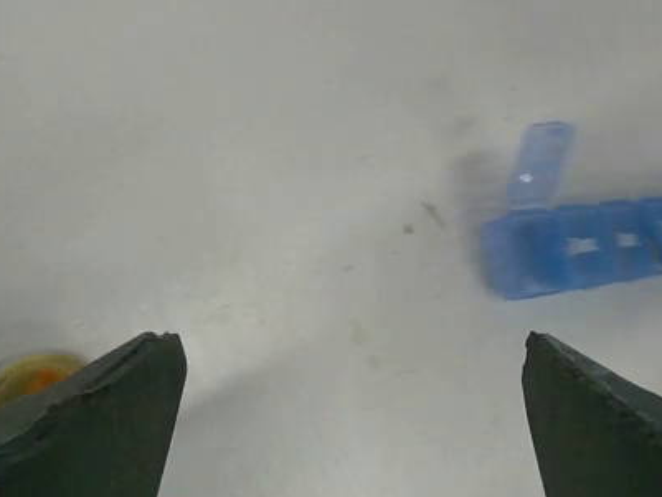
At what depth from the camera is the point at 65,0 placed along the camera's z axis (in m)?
0.24

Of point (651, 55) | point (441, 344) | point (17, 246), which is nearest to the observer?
point (17, 246)

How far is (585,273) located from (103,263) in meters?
0.21

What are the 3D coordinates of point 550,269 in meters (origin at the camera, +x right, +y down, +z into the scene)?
(0.099, 0.010, 0.288)

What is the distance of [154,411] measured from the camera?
131 mm

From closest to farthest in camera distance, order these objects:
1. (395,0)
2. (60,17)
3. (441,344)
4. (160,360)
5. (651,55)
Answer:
(160,360) → (60,17) → (441,344) → (395,0) → (651,55)

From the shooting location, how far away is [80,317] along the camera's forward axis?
222 mm

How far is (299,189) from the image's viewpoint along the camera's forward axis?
26.5cm

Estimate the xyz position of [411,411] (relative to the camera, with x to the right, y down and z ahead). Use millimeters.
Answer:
(34, 68, 267)

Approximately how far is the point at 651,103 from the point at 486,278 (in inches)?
6.53

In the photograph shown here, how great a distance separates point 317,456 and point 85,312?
10.1 cm

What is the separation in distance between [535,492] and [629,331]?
0.332ft

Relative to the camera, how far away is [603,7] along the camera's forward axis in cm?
36.6

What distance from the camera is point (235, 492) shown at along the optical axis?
0.761 feet

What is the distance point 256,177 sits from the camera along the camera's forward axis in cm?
25.8

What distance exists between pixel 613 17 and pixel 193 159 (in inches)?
10.36

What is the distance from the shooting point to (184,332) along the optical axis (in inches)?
9.26

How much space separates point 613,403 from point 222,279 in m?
0.17

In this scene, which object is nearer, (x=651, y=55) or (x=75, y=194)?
(x=75, y=194)

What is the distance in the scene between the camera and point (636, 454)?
3.38 inches

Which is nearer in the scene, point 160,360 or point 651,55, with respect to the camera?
point 160,360

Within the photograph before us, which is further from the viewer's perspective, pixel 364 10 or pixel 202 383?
pixel 364 10

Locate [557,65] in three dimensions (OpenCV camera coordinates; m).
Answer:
(0.120, -0.097, 0.341)
